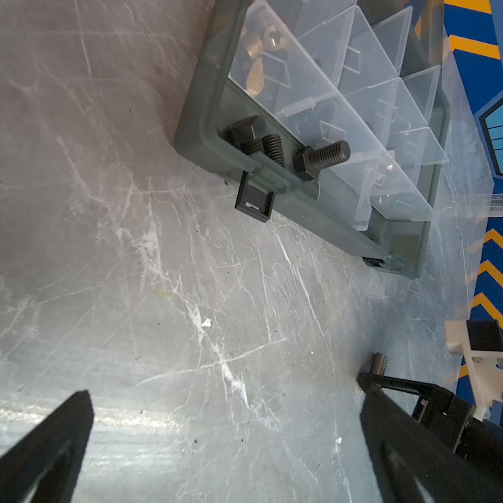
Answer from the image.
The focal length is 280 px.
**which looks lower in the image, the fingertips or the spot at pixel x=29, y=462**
the spot at pixel x=29, y=462

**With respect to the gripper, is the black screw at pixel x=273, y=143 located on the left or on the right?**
right

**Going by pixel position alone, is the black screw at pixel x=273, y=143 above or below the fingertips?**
above

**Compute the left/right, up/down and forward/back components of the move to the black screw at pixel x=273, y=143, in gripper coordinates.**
right 3.5 centimeters / up 5.8 centimeters / forward 15.6 centimeters

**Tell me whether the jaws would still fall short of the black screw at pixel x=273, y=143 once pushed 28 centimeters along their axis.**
no

